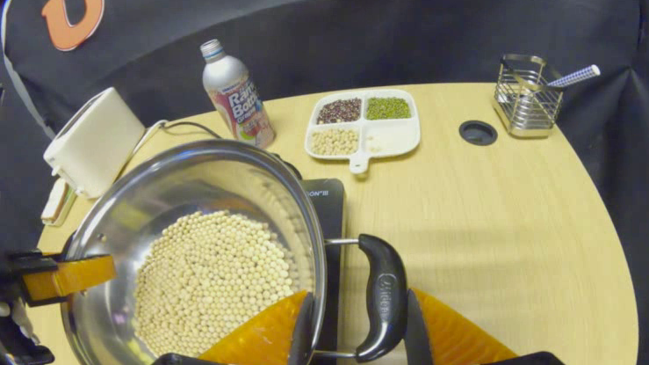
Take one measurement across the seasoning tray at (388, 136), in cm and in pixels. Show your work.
Physical span ≈ 16.1 cm
Opposite edges: (305, 135), (419, 127)
Span in pixels = sqrt((419 - 305)^2 + (135 - 127)^2) = 114 px
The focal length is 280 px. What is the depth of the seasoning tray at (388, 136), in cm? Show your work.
Depth = focal length * physical span / span in pixels = 280 * 16.1 / 114 = 39.5 cm
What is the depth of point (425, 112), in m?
0.398
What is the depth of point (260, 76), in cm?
57.2
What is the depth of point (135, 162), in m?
0.481
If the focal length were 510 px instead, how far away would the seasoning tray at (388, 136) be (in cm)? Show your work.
Depth = focal length * physical span / span in pixels = 510 * 16.1 / 114 = 72.0 cm
